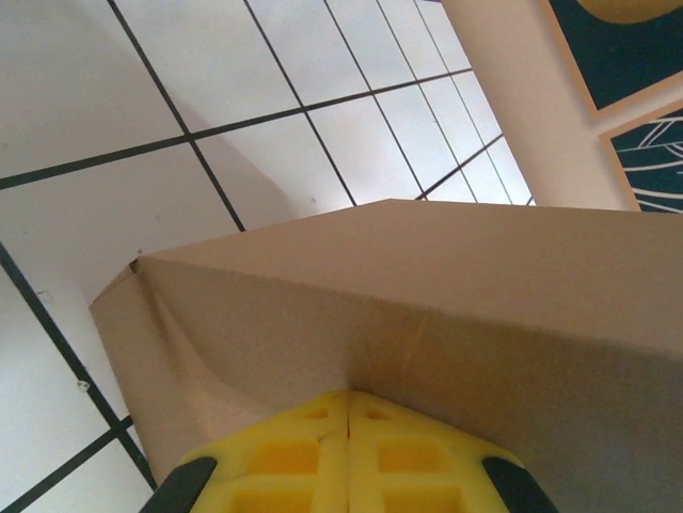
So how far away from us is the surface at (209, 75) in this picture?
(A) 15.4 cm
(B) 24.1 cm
(B) 24.1 cm
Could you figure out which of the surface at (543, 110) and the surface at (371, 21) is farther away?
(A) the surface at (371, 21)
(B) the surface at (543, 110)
(B) the surface at (543, 110)
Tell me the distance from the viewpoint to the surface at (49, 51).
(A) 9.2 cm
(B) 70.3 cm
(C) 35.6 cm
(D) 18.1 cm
(D) 18.1 cm
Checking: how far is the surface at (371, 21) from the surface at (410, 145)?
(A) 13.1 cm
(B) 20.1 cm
(A) 13.1 cm
